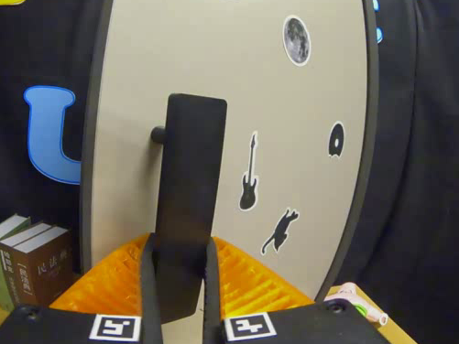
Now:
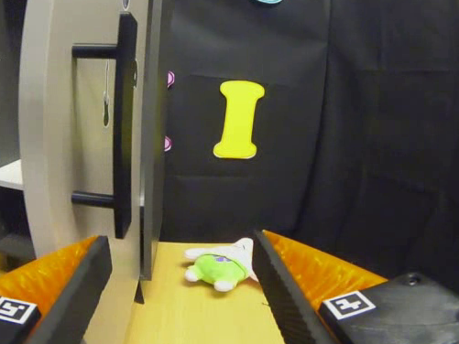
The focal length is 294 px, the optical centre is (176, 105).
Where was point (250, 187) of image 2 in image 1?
hidden
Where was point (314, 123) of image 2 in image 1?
[400, 165]
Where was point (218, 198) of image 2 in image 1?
hidden
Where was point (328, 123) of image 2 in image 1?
[412, 165]
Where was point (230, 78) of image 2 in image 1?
hidden
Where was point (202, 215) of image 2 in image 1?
hidden
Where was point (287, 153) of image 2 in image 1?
[374, 196]
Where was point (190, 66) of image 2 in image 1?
hidden
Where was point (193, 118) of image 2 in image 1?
hidden
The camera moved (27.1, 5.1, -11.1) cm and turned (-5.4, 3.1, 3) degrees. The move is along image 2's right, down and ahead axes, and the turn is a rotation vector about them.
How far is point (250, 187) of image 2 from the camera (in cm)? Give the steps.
Match in image 1: hidden, so can't triangulate
Estimated depth ≈ 101.3 cm
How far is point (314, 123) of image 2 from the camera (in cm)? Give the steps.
Match in image 1: (400, 165)
Lens distortion: too large to triangulate
Estimated depth ≈ 100.8 cm
